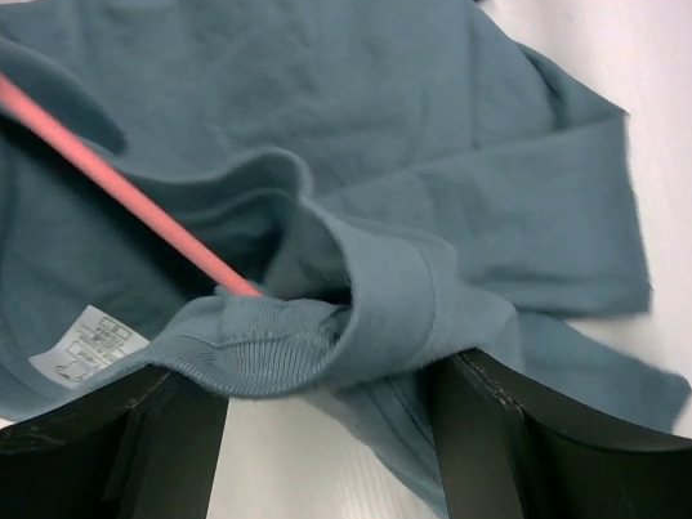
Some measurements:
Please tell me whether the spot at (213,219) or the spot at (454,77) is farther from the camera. The spot at (454,77).
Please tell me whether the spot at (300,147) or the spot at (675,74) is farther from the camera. The spot at (675,74).
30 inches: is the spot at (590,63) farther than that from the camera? No.
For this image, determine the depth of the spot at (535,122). ~12.0 inches.
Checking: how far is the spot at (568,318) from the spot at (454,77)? ~6.2 inches.
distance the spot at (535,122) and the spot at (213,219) ~8.1 inches.
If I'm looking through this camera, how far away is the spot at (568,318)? ~12.1 inches.
